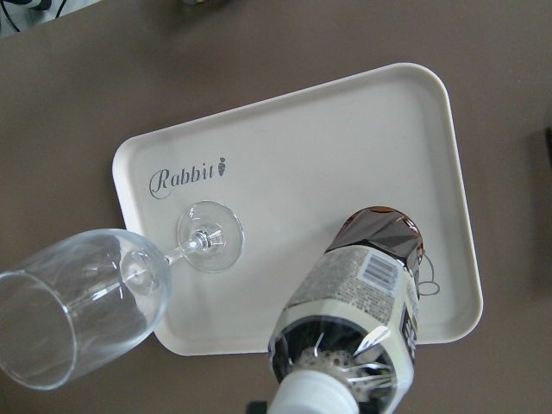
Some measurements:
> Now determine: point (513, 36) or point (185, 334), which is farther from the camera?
It would be point (185, 334).
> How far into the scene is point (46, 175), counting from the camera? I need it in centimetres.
That's 43.3 centimetres.
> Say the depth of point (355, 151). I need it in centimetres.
The depth is 32.4 centimetres.
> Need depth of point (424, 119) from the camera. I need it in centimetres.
30.4 centimetres.
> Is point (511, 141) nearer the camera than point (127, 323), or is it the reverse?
Closer: point (127, 323)
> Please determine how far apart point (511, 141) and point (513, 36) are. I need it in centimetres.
Roughly 7.3 centimetres.
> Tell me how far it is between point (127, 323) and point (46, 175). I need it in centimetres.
~28.9 centimetres
